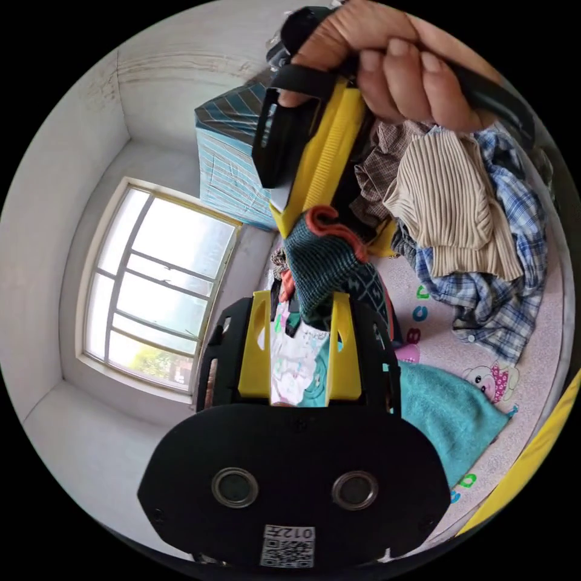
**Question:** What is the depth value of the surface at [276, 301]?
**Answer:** 133.2 cm or so.

